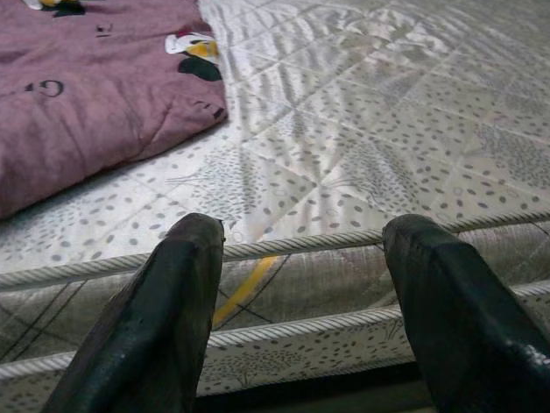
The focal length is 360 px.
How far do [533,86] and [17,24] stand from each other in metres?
0.760

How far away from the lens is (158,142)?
35.0 centimetres

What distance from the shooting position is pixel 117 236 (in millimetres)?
284

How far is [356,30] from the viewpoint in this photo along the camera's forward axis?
619 millimetres

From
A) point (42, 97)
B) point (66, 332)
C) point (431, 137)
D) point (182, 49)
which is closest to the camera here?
point (66, 332)

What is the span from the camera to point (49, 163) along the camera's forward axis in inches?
11.43

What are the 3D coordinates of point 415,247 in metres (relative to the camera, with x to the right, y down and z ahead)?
(0.033, 0.010, 0.083)

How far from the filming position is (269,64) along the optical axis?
516 millimetres

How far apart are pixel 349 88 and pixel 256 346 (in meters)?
0.339

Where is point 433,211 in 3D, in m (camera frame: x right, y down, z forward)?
(0.139, 0.005, 0.311)

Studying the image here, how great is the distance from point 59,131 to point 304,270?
9.17 inches

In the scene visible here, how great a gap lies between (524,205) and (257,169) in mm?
244

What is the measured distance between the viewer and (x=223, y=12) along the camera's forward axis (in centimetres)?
67.4

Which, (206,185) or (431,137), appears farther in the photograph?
(431,137)

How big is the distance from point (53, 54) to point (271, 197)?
0.367 meters

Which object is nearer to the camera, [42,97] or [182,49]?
[42,97]

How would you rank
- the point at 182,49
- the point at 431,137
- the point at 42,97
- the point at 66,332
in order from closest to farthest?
the point at 66,332, the point at 42,97, the point at 431,137, the point at 182,49

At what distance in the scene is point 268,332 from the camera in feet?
0.977

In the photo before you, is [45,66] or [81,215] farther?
[45,66]

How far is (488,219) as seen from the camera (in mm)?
305

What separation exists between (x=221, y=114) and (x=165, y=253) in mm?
345

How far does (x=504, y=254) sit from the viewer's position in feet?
0.997

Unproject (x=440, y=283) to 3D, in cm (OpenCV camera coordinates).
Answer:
(3.3, 1.5, 7.0)
